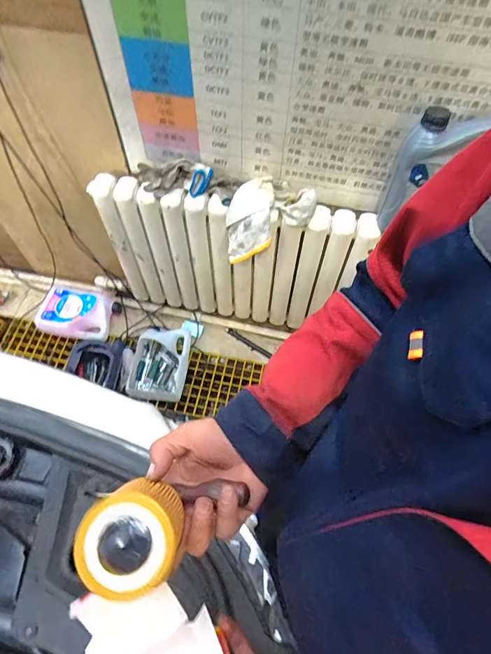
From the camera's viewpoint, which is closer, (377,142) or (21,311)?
(377,142)

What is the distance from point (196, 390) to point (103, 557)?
4.243 ft

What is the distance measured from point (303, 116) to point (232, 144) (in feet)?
0.659

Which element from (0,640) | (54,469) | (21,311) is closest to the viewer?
(0,640)

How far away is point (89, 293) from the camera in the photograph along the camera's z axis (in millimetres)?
1688

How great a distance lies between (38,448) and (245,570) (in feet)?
1.366

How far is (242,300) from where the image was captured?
146.5 cm

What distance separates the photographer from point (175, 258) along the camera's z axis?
4.345 ft

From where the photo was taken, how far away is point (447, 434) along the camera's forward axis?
0.214 metres

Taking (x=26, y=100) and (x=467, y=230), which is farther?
(x=26, y=100)

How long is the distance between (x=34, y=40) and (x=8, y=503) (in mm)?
999

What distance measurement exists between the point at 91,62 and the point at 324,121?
56.6 cm

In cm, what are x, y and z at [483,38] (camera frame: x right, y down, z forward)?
(43.2, -52.4, 71.3)

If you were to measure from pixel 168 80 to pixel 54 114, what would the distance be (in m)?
0.367

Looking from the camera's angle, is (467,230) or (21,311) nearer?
(467,230)

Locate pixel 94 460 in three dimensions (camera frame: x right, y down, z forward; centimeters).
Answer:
(-25.8, 22.7, 67.2)

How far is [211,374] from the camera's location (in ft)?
5.279

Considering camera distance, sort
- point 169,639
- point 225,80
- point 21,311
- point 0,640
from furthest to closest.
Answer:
point 21,311, point 225,80, point 0,640, point 169,639

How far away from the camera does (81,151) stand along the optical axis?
3.785 feet

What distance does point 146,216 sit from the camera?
46.06 inches

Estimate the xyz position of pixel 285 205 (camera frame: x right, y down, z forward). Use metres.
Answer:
(0.103, -0.316, 1.026)

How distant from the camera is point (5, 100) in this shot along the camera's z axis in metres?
1.033

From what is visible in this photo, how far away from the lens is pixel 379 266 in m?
0.374
